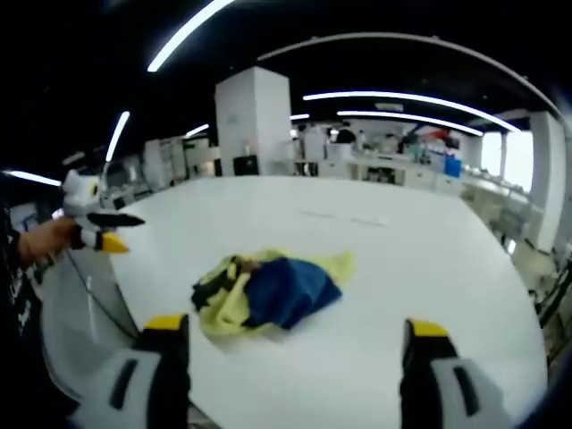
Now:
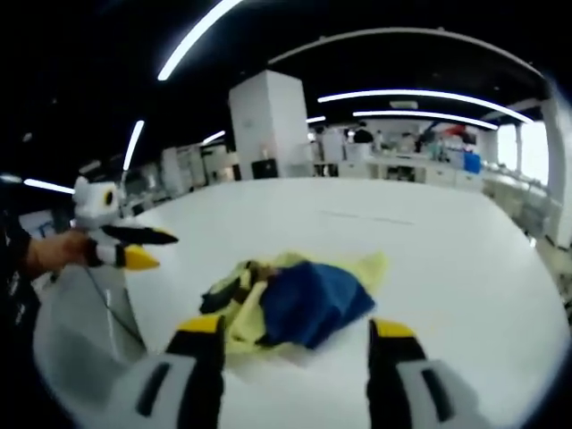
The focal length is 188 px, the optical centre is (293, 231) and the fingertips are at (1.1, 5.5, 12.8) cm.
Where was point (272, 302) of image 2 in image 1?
[255, 291]
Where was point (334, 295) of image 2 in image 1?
[307, 286]
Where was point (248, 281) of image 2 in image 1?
[234, 273]
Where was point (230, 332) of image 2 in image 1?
[218, 316]
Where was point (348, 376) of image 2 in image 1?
[318, 354]
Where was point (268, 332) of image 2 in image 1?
[252, 315]
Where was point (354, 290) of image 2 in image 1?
[323, 282]
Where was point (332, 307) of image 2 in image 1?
[305, 296]
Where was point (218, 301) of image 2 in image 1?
[207, 291]
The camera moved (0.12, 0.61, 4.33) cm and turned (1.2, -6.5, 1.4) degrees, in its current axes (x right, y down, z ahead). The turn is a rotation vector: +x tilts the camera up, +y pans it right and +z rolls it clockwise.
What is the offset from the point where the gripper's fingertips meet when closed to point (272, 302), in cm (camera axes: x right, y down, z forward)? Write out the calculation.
Same point in image 1: (255, 291)
Lens distortion: small
Without the rotation = (255, 291) rotated by (-1.2, 6.5, -1.4) degrees = (278, 295)
Parallax in y = 295 - 302 = -7 px, too small to triangulate
Estimated depth ≈ 19.8 cm
Right of the camera ≈ -2.3 cm
Down from the camera ≈ 7.9 cm
From the fingertips = (right, down, depth) - fingertips = (-2.3, 7.9, 19.8) - (1.1, 5.5, 12.8) = (-3.4, 2.4, 7.0) cm
If I closed now, would that point be between the fingertips? no
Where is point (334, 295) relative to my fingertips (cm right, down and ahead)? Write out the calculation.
Same point in image 1: (307, 286)
Lens distortion: small
Without the rotation = (307, 286) rotated by (-1.2, 6.5, -1.4) degrees = (330, 291)
Parallax in x = 330 - 334 = -4 px, too small to triangulate
Estimated depth ≈ 20.4 cm
Right of the camera ≈ 4.8 cm
Down from the camera ≈ 7.4 cm
From the fingertips = (right, down, depth) - fingertips = (4.8, 7.4, 20.4) - (1.1, 5.5, 12.8) = (3.7, 1.9, 7.6) cm
If I closed now, would that point be between the fingertips? no
